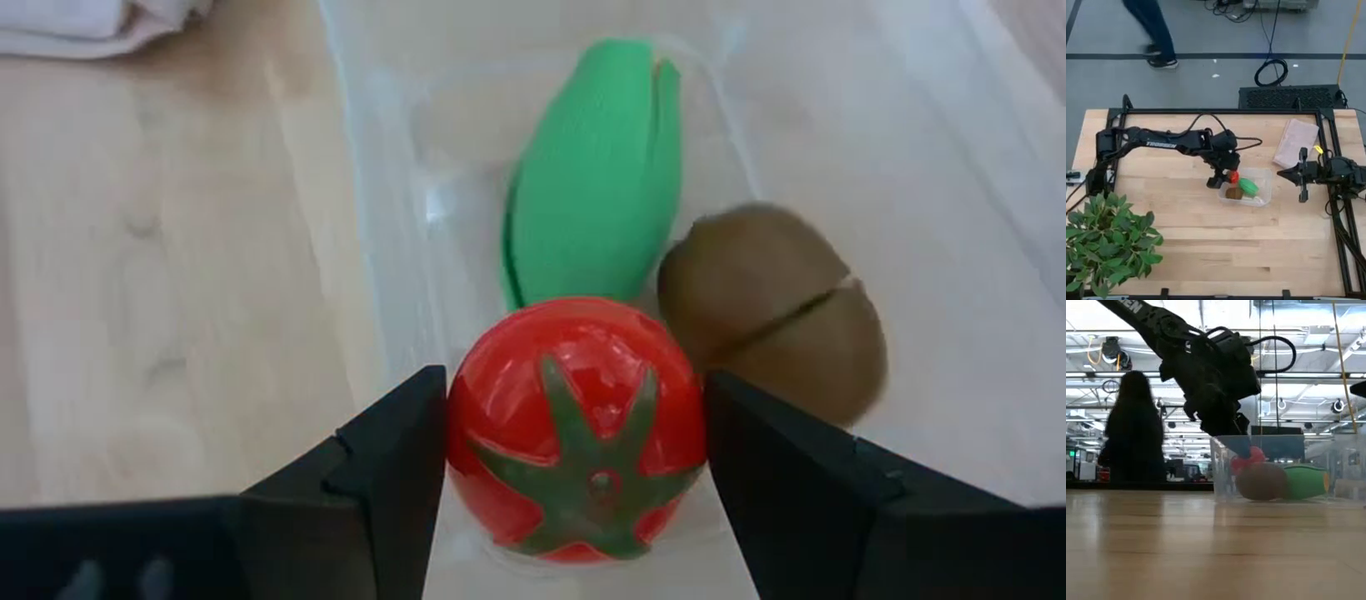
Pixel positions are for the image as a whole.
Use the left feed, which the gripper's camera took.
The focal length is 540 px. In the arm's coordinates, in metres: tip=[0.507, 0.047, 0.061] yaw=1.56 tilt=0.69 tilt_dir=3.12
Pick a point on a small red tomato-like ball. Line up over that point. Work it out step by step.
Small red tomato-like ball: pixel (573, 428)
Where the gripper would land: (587, 398)
Offset right in the image ≈ -0.003 m
Offset up in the image ≈ -0.007 m
Image right, in the arm's axes = (cos(yaw), sin(yaw)) = (cos(1.56), sin(1.56)) = (0.011, 1.000)
Image up, in the arm's axes = (-sin(yaw), cos(yaw)) = (-1.000, 0.011)
Move = offset right * image right + offset up * image up = -0.003 * (0.011, 1.000) + (-0.007) * (-1.000, 0.011) = (0.007, -0.003) m
New position = tip + move = (0.507, 0.047) + (0.007, -0.003) = (0.514, 0.044) m
Distance to move = sqrt(0.007^2 + (-0.003)^2) = 0.008 m
Lined up to begin with (within 0.02 m)? 0.008 < 0.02, so yes
